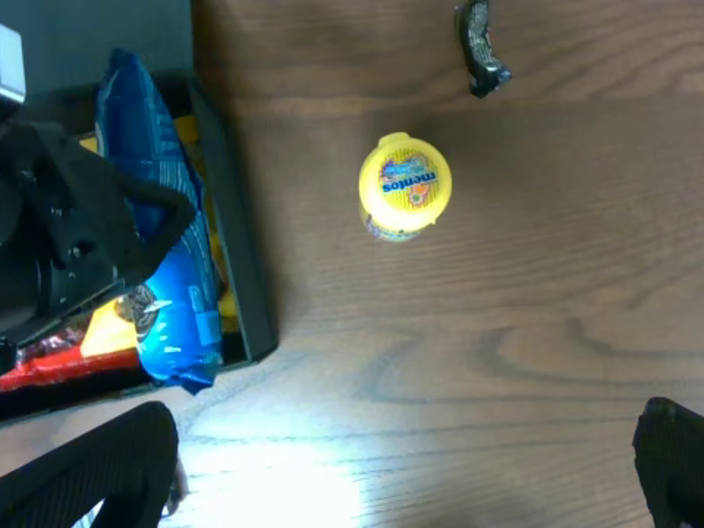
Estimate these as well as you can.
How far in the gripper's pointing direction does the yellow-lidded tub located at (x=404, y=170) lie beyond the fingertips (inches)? approximately 8.2 in
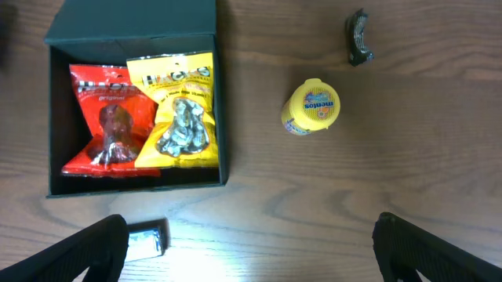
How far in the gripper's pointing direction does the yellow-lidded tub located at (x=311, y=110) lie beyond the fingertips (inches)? approximately 7.9 in
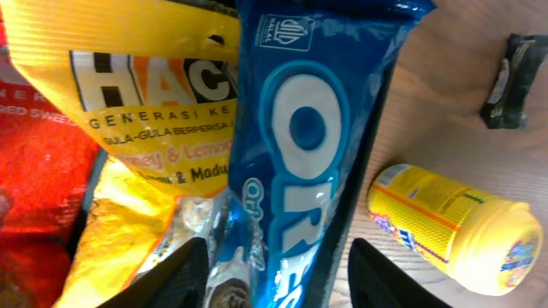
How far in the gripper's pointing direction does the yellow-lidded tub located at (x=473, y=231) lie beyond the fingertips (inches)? approximately 1.8 in
